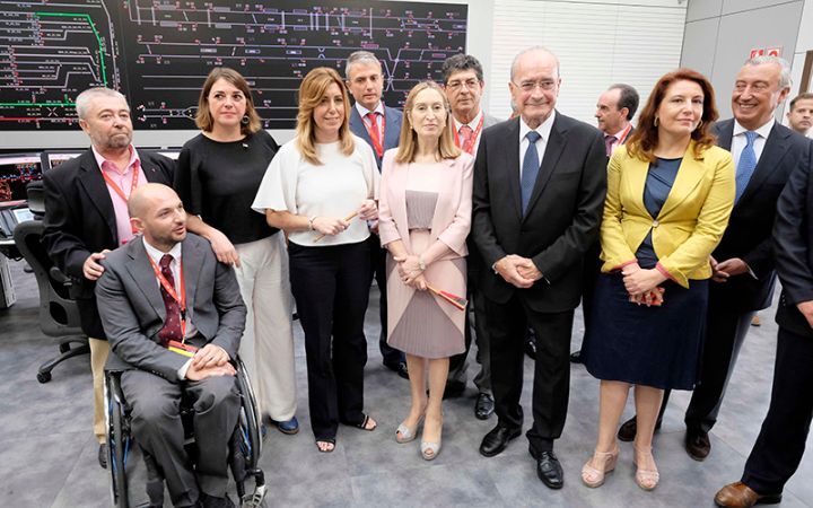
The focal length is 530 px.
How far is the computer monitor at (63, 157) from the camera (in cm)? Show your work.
Edge pixels: (42, 169), (86, 149)
True size ≈ 35.9 cm
Apparent size = sqrt((86 - 42)^2 + (169 - 149)^2) = 48 px
Depth = focal length * true size / apparent size = 530 * 35.9 / 48 = 396.4 cm
